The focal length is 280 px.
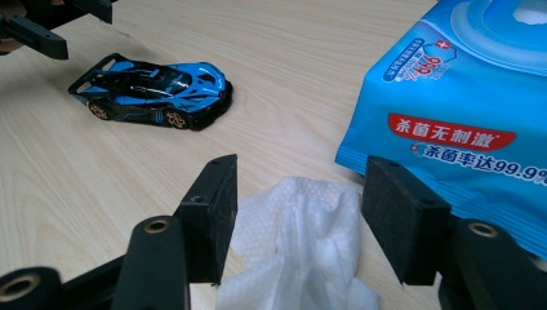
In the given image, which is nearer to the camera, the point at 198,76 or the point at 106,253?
the point at 106,253

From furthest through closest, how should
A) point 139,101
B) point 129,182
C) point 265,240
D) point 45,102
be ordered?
point 45,102, point 139,101, point 129,182, point 265,240

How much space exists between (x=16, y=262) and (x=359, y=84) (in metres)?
0.279

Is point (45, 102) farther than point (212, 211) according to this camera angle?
Yes

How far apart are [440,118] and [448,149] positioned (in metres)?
0.015

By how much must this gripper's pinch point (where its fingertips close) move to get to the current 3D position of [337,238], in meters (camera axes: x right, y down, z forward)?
(0.026, 0.039, 0.041)

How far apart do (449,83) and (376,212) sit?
0.077 meters

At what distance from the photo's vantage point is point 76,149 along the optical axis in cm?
24.9

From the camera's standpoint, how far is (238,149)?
21.4cm

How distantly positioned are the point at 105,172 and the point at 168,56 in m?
0.180

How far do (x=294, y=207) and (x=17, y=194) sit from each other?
0.223 metres

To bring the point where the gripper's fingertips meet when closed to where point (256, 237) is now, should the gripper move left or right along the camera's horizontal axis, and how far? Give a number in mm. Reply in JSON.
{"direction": "left", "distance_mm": 19}

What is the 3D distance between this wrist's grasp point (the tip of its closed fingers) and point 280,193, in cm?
7.1

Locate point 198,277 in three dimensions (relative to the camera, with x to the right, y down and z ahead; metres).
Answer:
(-0.019, 0.032, 0.072)

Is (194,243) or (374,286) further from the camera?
(374,286)

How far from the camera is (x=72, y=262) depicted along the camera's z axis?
6.78 inches

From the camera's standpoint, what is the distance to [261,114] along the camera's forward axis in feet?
0.779

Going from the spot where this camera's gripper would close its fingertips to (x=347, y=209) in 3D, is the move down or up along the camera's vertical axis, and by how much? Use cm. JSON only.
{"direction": "down", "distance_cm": 2.6}

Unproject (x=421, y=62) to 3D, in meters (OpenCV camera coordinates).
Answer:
(0.074, -0.046, 0.140)

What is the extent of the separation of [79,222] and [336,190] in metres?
0.176

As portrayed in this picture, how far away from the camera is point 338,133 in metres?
0.207

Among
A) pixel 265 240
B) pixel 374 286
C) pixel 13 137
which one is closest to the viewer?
pixel 374 286

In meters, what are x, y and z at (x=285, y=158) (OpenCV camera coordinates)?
(0.009, 0.002, 0.200)

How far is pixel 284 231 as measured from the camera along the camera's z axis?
162mm

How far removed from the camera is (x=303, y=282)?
0.142 m

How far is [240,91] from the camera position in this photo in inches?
10.44

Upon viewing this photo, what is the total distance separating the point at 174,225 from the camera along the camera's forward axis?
6.6 cm
